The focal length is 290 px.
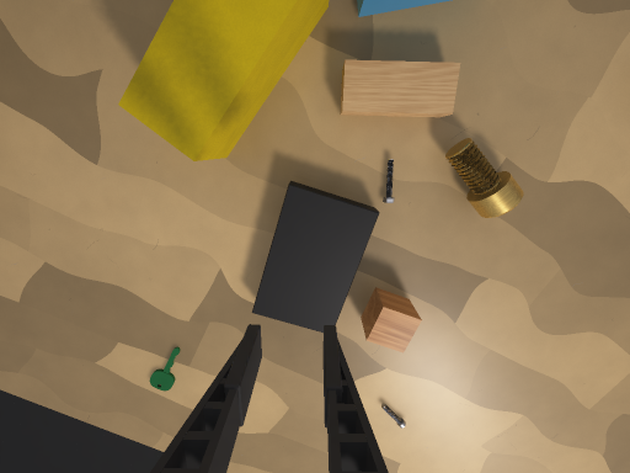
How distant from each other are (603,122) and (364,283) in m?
0.21

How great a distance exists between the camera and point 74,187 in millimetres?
226

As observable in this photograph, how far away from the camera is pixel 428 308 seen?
9.96 inches

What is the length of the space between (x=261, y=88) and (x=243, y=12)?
43mm

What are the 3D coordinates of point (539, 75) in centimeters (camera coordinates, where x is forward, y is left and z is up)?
(19.8, -15.6, 11.1)

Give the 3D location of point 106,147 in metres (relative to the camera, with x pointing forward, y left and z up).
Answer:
(0.216, 0.157, 0.067)

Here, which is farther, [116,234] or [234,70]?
[116,234]

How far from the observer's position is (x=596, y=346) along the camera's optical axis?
262 mm

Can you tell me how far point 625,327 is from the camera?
25.6 centimetres

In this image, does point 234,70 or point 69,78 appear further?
point 69,78

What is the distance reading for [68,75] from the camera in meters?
0.20

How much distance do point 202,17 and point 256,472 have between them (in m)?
0.41

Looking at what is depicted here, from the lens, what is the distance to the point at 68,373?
279 millimetres

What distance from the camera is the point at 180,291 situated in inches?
9.89

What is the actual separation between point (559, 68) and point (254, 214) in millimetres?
240

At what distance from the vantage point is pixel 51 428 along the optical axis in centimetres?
125.0

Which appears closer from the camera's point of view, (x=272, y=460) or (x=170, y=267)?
(x=170, y=267)
